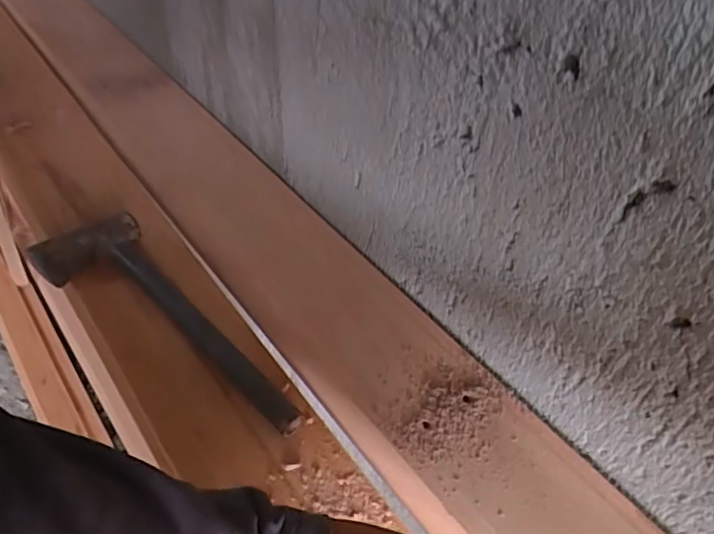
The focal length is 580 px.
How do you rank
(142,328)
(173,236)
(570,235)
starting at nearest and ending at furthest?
(570,235) < (142,328) < (173,236)

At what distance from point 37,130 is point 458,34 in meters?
0.523

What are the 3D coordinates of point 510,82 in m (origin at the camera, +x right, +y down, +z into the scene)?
(0.089, -0.107, 0.333)

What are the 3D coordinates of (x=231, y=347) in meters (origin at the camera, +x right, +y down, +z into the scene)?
(-0.101, 0.065, 0.459)

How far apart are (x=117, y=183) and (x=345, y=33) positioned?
326 mm

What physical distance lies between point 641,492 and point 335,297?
270 mm

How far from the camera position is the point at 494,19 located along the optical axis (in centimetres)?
32.4

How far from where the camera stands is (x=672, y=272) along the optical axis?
11.79 inches

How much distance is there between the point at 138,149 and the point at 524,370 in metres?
0.486

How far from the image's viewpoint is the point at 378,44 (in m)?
0.427

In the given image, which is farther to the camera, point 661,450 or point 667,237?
point 661,450

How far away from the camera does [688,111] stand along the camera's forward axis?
259 millimetres

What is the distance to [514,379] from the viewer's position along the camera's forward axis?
454 millimetres

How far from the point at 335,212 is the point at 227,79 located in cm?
21.5

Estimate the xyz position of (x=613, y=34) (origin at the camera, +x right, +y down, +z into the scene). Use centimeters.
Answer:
(12.1, -11.0, 27.3)

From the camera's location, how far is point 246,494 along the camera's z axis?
279mm

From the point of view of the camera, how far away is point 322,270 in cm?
51.7

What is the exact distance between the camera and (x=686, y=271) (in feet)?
0.963

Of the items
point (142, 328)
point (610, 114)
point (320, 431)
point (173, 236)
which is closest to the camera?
point (610, 114)

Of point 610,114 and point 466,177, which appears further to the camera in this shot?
point 466,177

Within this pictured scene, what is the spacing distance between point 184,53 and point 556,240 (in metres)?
0.543

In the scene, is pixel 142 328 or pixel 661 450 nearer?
pixel 661 450

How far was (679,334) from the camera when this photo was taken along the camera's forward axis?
0.315 meters
